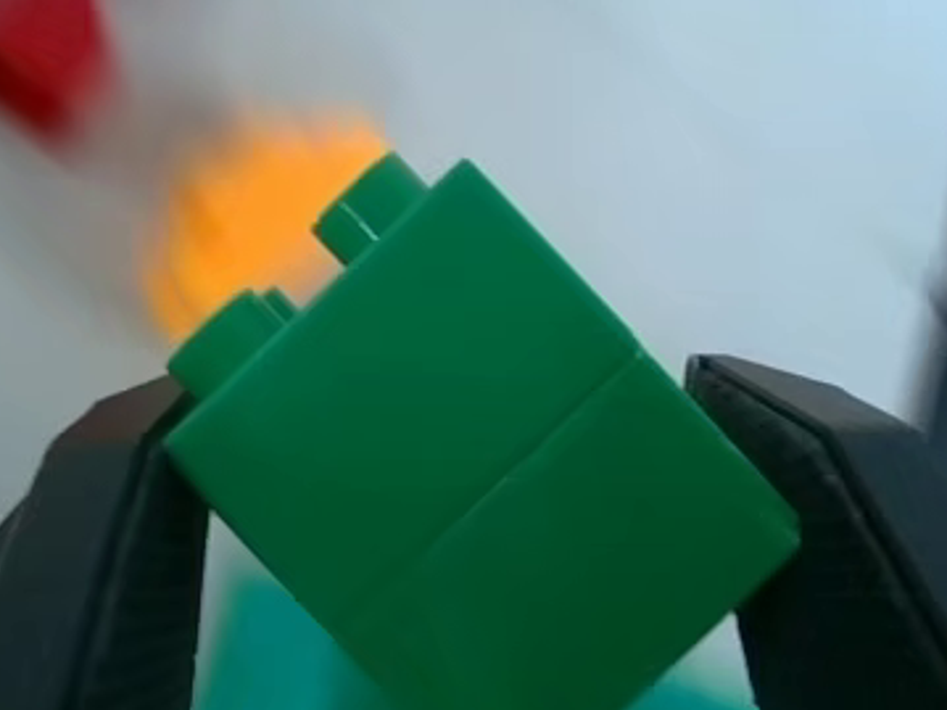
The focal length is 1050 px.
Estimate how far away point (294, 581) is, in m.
0.082
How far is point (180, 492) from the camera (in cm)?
8.8
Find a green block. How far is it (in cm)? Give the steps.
Position in the image: (449, 450)
Endpoints: (312, 304), (659, 673)
Span in the image = √((659 - 312)² + (673 - 304)²) = 507 px
Actual span ≈ 3.9 cm
Depth = focal length × actual span / span in the image = 1050 × 3.9 / 507 = 8.1 cm
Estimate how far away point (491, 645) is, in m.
0.081
